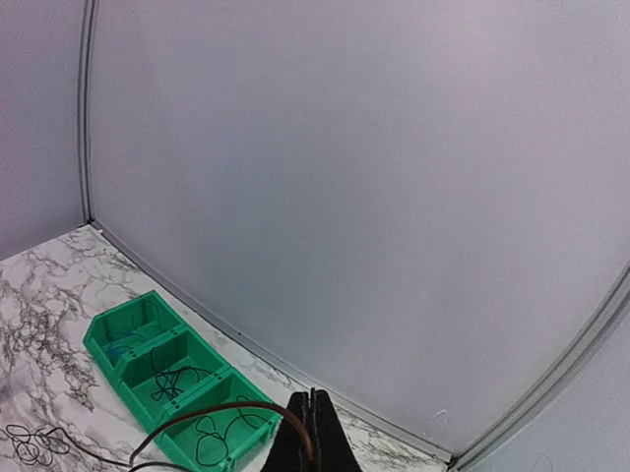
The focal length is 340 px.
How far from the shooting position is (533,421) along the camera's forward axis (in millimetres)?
391

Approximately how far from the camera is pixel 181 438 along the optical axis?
0.462m

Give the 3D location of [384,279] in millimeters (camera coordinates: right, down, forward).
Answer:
(114, 68, 491)

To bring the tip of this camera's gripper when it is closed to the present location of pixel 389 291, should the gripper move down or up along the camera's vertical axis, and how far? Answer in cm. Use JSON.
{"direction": "down", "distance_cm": 3.5}

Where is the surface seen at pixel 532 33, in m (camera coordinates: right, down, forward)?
(0.256, -0.227, 0.280)

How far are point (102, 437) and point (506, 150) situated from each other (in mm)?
717

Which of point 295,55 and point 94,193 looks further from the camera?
point 94,193

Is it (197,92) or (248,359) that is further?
(248,359)

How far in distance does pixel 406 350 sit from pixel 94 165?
36.45 inches

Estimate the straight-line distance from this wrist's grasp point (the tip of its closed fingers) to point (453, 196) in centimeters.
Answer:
37.0

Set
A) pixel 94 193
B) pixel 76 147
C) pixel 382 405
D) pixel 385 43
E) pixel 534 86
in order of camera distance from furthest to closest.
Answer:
pixel 94 193, pixel 76 147, pixel 382 405, pixel 385 43, pixel 534 86

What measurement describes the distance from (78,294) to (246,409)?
0.474 metres

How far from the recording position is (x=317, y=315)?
1.901 ft

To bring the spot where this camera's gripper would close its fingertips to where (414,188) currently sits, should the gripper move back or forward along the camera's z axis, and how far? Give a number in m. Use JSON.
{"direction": "forward", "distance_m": 0.330}

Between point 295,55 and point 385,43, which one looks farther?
point 295,55

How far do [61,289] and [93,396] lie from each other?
0.315 metres

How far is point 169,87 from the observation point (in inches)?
23.06

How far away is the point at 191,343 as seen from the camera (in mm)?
585

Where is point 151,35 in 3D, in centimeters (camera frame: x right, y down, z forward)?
(-32.2, -40.9, 56.9)

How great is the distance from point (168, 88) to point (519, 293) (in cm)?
69.3

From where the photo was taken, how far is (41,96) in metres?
0.653

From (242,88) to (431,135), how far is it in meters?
0.302

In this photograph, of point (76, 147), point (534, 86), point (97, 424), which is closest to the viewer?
point (534, 86)

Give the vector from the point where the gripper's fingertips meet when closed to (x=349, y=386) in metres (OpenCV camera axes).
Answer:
(0.081, 0.240, 0.506)

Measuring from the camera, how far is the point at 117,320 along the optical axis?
0.578m

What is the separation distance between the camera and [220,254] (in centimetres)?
65.5

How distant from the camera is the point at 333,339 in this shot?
22.86 inches
